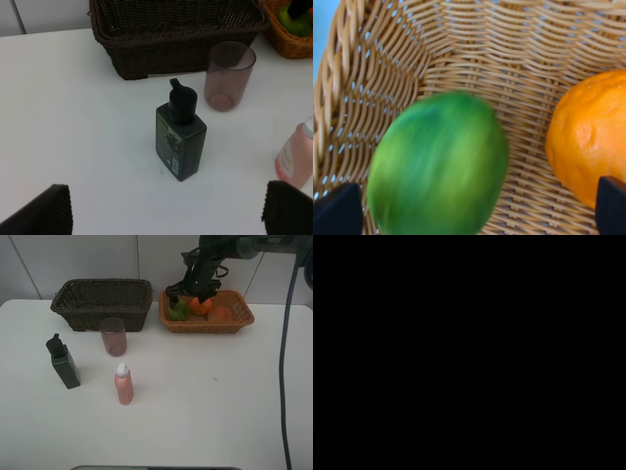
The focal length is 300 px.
<question>I'm trying to figure out if point 557,121 or point 510,93 is closer to the camera. Which?</question>
<answer>Point 557,121.</answer>
<question>Guess how far point 521,89 is from the lens.</question>
<answer>Approx. 20.3 centimetres.</answer>
<question>Report the depth value at point 616,220.</question>
<answer>Approx. 10.7 centimetres.</answer>
<question>Report the point-to-point distance between point 616,220 and point 509,210.</question>
<answer>Approx. 10.4 centimetres.</answer>
<question>Find the distance between point 509,210 and the camera.</question>
<answer>Approx. 20.4 centimetres.</answer>
<question>Compute the depth of point 598,177 in camera coordinates.</question>
<answer>Approx. 15.1 centimetres.</answer>
<question>Point 521,89 and point 521,223: distance?</question>
<answer>Approx. 9.1 centimetres.</answer>
